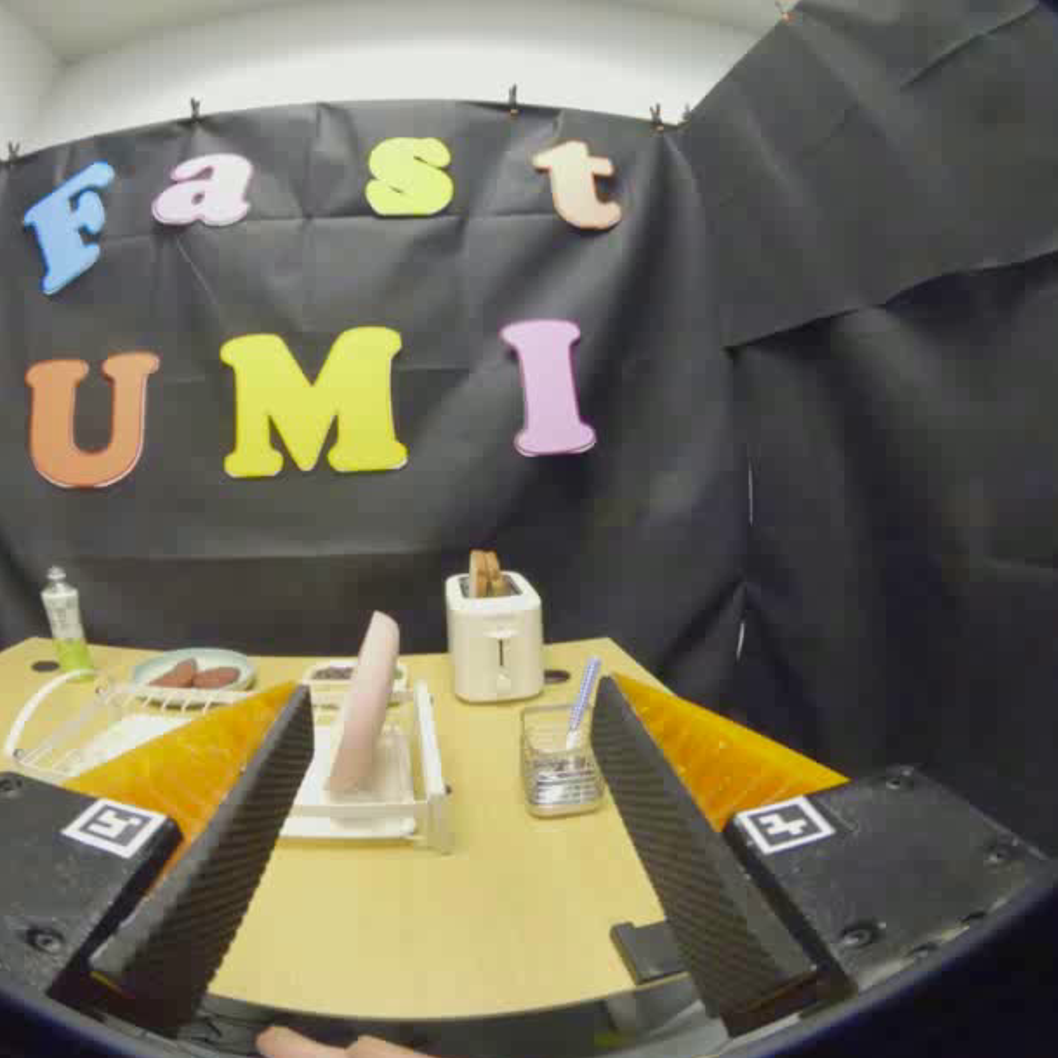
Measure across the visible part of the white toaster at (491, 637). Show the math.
True size: about 12.2 cm
Endpoints: (448, 639), (540, 635)
Size in pixels = sqrt((540 - 448)^2 + (639 - 635)^2) = 92 px
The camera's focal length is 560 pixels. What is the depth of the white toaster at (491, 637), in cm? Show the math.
Depth = focal length * true size / size in pixels = 560 * 12.2 / 92 = 74.3 cm
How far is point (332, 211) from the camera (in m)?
1.043
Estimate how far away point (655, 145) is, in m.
1.140
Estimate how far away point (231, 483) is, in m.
1.004
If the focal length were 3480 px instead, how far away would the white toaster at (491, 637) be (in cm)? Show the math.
Depth = focal length * true size / size in pixels = 3480 * 12.2 / 92 = 461.5 cm
